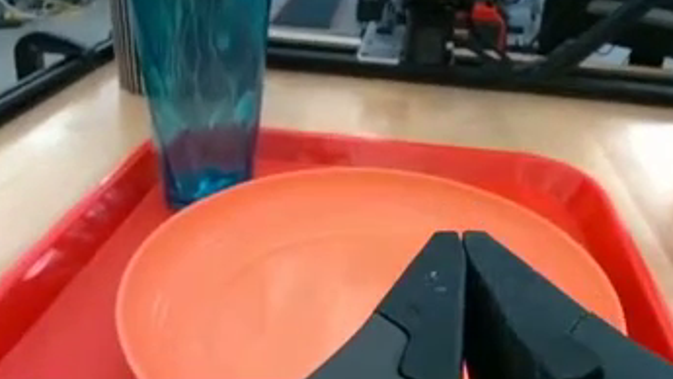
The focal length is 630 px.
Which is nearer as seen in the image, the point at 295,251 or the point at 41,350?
the point at 41,350

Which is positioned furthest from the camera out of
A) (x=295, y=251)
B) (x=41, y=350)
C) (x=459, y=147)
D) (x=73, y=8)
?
(x=73, y=8)

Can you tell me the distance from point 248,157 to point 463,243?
0.36 meters

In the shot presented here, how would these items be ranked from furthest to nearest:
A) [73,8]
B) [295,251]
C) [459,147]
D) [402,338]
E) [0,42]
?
[73,8] > [0,42] > [459,147] > [295,251] > [402,338]

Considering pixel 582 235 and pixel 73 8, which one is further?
pixel 73 8

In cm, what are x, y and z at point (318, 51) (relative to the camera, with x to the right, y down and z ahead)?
(-2.0, -16.9, 77.4)

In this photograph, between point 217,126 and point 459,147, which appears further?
point 459,147

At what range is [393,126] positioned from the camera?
2.033 ft

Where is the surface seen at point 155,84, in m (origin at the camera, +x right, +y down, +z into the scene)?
(-0.111, -0.065, 0.400)

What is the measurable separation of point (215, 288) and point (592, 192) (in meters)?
0.28

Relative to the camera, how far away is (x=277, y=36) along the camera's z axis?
0.83 m

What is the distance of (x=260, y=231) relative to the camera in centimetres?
40.7

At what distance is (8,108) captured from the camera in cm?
58.8

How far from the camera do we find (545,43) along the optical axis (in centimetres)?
98.3

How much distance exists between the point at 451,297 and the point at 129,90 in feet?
2.09

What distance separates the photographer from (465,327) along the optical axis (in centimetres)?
8.1

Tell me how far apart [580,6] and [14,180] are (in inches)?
31.88

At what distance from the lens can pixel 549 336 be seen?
67 mm

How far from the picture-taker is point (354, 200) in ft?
1.43

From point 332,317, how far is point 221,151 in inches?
5.66

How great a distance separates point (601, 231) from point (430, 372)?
0.40m

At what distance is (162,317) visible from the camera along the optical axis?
322 mm

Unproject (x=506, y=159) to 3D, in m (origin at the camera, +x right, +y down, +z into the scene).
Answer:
(0.144, -0.026, 0.524)
